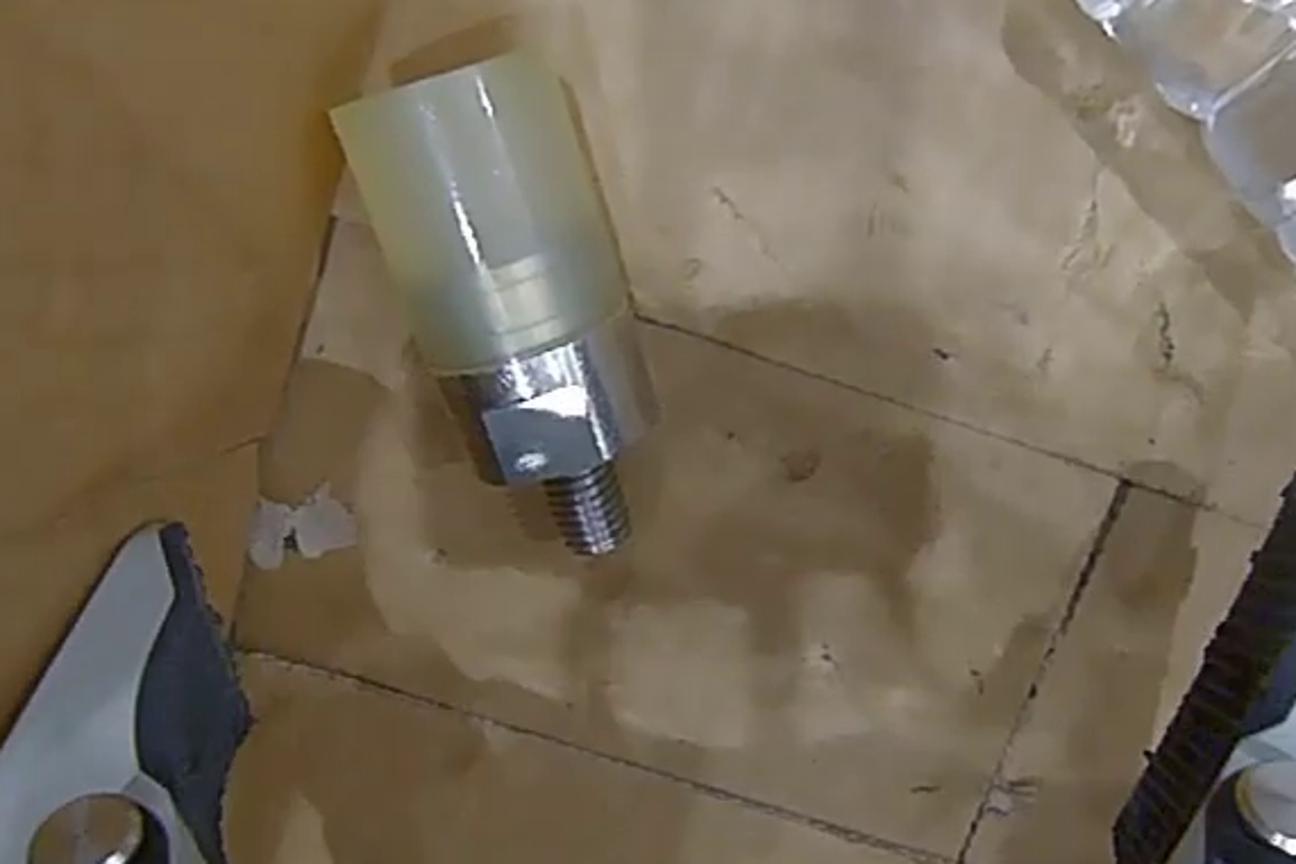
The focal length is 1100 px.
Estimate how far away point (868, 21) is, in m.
0.130
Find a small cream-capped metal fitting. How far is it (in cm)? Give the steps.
Pixel: (505, 295)
Endpoints: (437, 71), (616, 546)
Span in the image = √((616 - 437)² + (546 - 71)²) = 508 px
Actual span ≈ 5.9 cm
Depth = focal length × actual span / span in the image = 1100 × 5.9 / 508 = 12.8 cm
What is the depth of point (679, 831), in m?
0.156
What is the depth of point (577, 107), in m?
0.135
